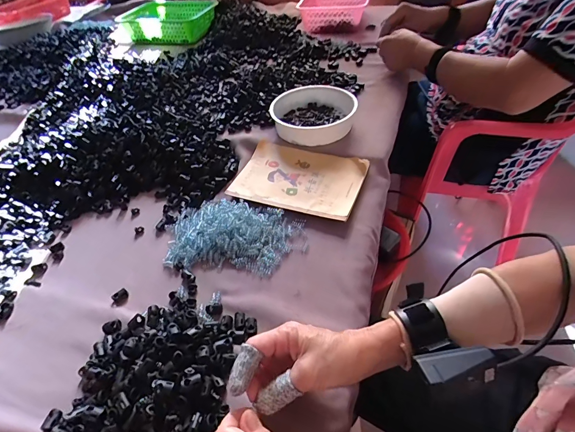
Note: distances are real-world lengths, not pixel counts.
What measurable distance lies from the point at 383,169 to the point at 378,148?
1.89 inches

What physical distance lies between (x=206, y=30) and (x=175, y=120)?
1.873 ft

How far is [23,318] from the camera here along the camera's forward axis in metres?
0.433

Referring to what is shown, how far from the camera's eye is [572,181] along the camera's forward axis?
1488 millimetres

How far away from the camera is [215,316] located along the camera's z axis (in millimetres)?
410

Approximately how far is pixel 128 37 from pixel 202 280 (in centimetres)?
108.8

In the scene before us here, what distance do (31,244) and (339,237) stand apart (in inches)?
19.02

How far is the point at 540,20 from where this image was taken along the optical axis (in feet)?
2.068

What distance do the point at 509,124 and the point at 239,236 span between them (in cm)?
59.4

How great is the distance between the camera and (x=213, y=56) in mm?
878

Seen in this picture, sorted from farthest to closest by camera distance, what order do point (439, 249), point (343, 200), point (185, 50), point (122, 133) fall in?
point (439, 249)
point (185, 50)
point (122, 133)
point (343, 200)

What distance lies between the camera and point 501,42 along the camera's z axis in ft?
2.371

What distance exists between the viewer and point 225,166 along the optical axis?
59.8cm

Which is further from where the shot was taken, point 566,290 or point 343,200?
point 343,200

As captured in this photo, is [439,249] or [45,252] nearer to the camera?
[45,252]

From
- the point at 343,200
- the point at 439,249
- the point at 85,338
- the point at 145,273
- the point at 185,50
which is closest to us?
the point at 85,338

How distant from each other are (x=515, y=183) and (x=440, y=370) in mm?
726

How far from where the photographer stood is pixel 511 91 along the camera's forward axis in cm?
64.8

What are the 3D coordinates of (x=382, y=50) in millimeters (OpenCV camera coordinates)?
(233, -407, 813)

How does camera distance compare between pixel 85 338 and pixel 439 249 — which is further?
pixel 439 249

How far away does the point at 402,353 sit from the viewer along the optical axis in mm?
306

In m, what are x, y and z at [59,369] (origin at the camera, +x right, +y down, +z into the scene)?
(-0.266, 0.178, 0.384)

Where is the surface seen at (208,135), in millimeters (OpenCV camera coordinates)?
(-156, -161, 655)
